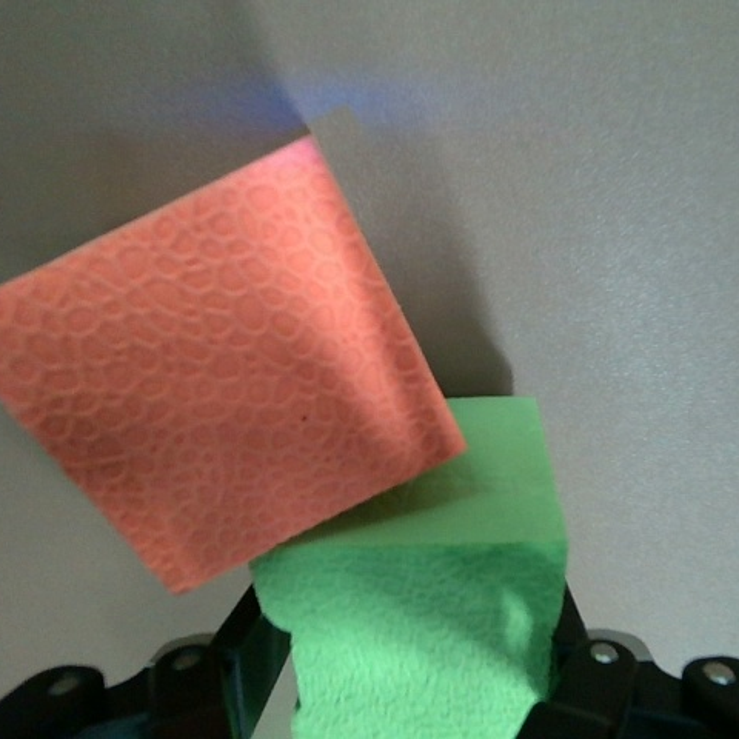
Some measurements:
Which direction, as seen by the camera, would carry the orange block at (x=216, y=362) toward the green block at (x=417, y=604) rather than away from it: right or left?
Right.
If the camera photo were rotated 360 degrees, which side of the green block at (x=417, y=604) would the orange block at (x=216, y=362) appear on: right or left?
Left.
